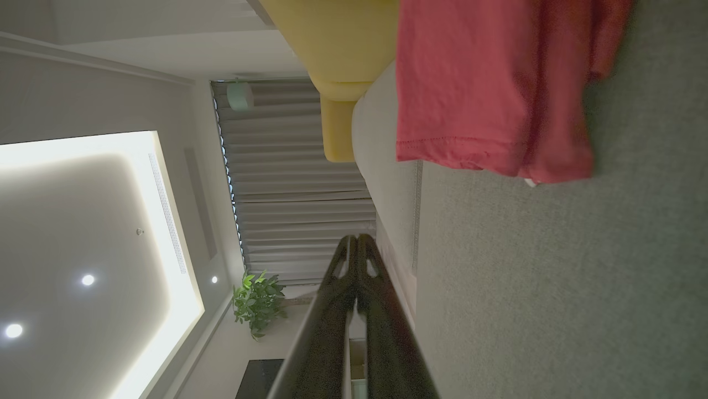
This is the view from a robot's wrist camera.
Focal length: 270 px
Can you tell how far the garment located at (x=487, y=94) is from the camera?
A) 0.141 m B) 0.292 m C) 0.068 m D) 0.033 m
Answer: A) 0.141 m
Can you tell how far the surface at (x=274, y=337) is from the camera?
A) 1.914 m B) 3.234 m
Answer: B) 3.234 m
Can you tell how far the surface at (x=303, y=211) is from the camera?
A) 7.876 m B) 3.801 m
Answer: B) 3.801 m
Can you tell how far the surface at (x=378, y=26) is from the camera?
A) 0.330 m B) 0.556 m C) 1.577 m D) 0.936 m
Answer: B) 0.556 m
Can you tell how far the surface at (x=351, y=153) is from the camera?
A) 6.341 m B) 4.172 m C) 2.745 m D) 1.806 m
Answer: C) 2.745 m
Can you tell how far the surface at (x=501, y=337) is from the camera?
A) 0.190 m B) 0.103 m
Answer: A) 0.190 m
